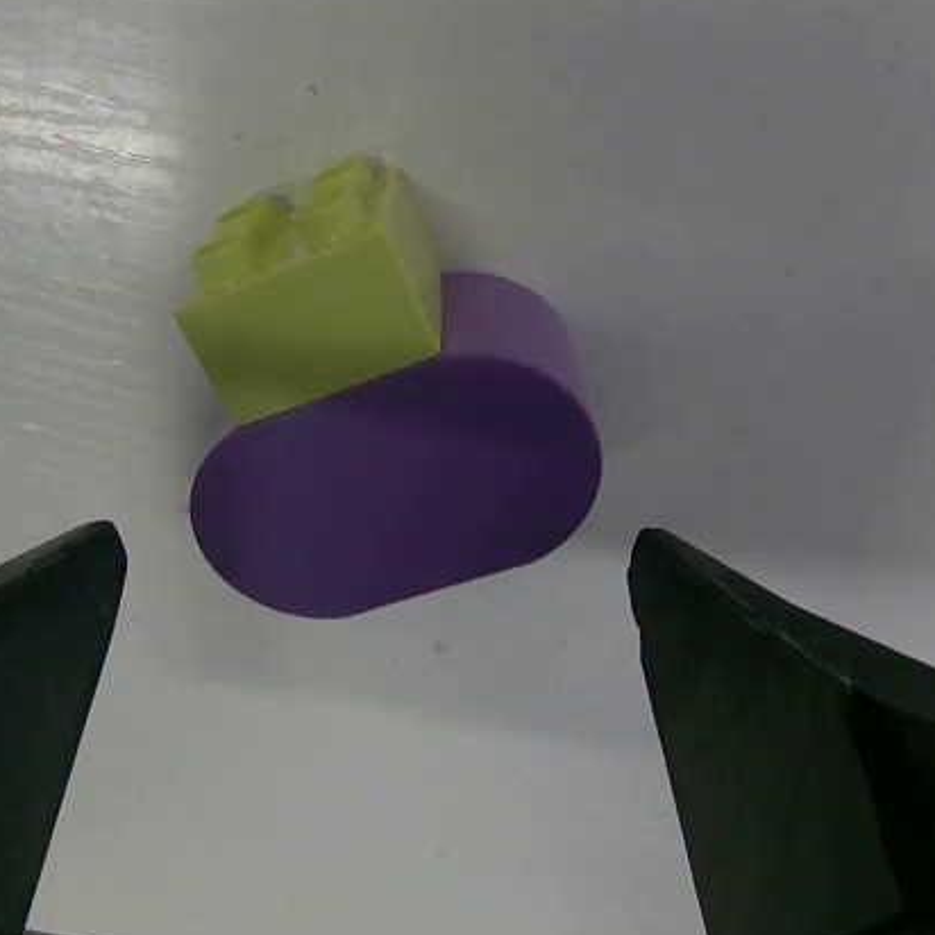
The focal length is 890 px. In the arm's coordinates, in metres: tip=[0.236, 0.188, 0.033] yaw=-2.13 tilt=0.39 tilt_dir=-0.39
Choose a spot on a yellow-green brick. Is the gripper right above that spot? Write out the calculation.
Yellow-green brick: at (307, 307)
Where the gripper would land: (371, 546)
Error right in the image ≈ -0.006 m
Error up in the image ≈ 0.046 m
Image right, in the arm's axes = (cos(yaw), sin(yaw)) = (cos(-2.13), sin(-2.13)) = (-0.531, -0.848)
Image up, in the arm's axes = (-sin(yaw), cos(yaw)) = (0.848, -0.531)
Move = error right * image right + error up * image up = -0.006 * (-0.531, -0.848) + 0.046 * (0.848, -0.531) = (0.042, -0.019) m
Goal = tip + move = (0.236, 0.188) + (0.042, -0.019) = (0.278, 0.169) m
Length of the move = sqrt(0.042^2 + (-0.019)^2) = 0.046 m
Lined up (within 0.02 m)? 0.046 >= 0.02, so no
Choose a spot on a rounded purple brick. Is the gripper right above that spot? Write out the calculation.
Rounded purple brick: at (398, 475)
Where the gripper would land: (371, 546)
Error right in the image ≈ 0.005 m
Error up in the image ≈ 0.020 m
Image right, in the arm's axes = (cos(yaw), sin(yaw)) = (cos(-2.13), sin(-2.13)) = (-0.531, -0.848)
Image up, in the arm's axes = (-sin(yaw), cos(yaw)) = (0.848, -0.531)
Move = error right * image right + error up * image up = 0.005 * (-0.531, -0.848) + 0.020 * (0.848, -0.531) = (0.014, -0.015) m
Goal = tip + move = (0.236, 0.188) + (0.014, -0.015) = (0.250, 0.173) m
Length of the move = sqrt(0.014^2 + (-0.015)^2) = 0.021 m
Lined up (within 0.02 m)? 0.021 >= 0.02, so no
